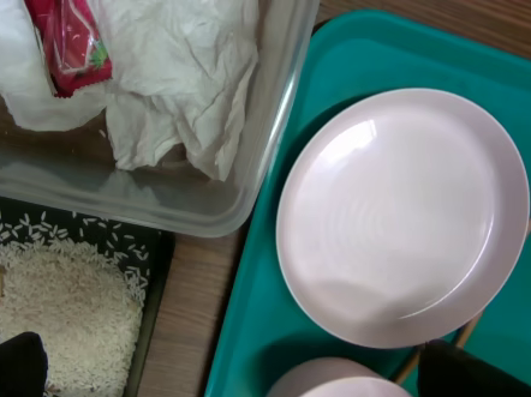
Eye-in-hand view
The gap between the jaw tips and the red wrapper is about 7.5 inches.
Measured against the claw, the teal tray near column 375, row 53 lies right.
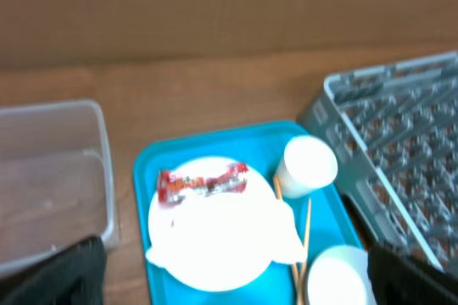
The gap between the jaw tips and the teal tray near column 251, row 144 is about 15.1 inches.
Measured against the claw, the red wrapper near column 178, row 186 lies left.
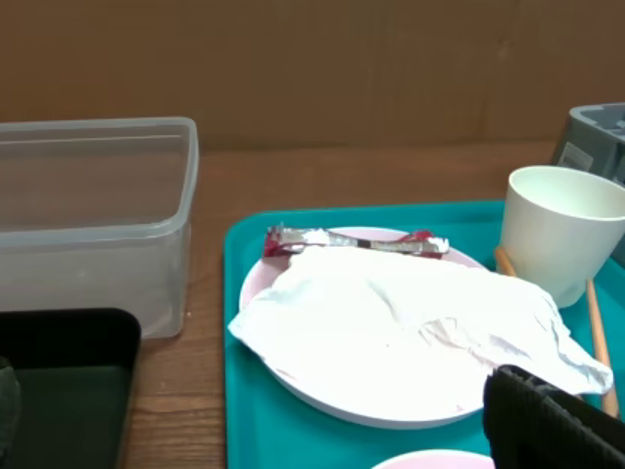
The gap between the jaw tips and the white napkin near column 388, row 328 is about 8.7 inches.
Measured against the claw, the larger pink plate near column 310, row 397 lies right.
